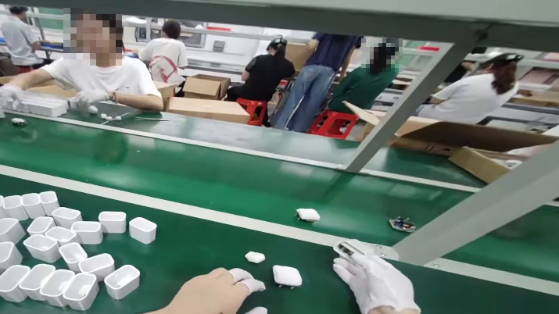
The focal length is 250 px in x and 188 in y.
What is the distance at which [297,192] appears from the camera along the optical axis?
72.1cm

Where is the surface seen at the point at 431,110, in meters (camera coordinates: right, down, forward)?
(1.368, -0.529, 3.538)

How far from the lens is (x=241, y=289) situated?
0.251 m

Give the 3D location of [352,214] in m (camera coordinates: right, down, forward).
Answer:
(0.159, 0.180, 0.668)

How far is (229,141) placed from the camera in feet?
2.921

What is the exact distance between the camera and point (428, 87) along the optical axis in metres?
0.828

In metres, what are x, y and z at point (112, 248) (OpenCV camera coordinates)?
(-0.253, 0.185, 0.310)

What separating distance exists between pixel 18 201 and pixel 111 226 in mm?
175

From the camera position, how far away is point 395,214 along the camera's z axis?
70.7 cm

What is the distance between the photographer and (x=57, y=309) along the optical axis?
187 mm

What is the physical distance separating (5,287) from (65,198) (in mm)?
272

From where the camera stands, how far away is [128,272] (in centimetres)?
23.9

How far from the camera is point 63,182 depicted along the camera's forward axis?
0.382 metres

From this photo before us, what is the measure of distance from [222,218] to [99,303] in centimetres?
26.6

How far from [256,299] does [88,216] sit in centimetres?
34.8

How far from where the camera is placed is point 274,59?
2.919m
